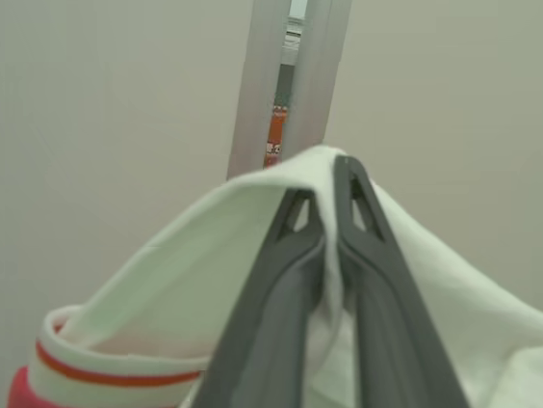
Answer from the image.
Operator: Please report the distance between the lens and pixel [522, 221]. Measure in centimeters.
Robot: Around 51.5 centimeters.
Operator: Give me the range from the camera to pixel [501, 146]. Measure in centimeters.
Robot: Around 47.4 centimeters.
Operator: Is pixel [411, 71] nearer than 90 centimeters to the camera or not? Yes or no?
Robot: Yes.
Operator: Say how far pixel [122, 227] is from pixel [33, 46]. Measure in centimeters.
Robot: Around 15.4 centimeters.
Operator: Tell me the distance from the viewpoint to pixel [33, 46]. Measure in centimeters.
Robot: Around 33.7 centimeters.
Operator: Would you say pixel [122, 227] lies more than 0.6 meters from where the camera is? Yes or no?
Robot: No.
